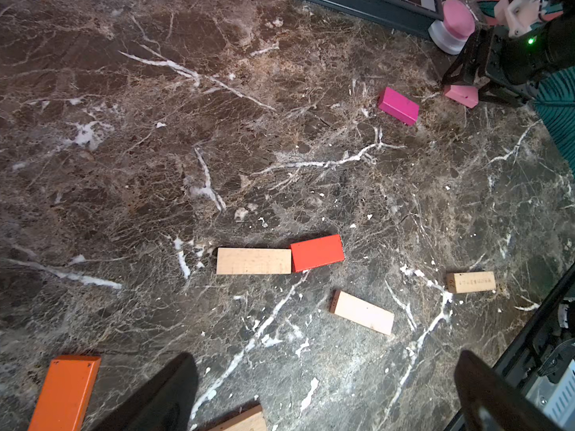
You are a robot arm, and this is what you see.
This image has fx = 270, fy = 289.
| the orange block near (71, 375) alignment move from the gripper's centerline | 7.8 inches left, 4.4 inches down |
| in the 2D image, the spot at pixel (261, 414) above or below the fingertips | below |
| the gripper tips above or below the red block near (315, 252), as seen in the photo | below |
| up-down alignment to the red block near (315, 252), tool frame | 3.2 inches down |
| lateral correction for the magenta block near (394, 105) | right |
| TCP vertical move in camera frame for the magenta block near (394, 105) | up |
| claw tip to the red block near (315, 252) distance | 8.0 inches |
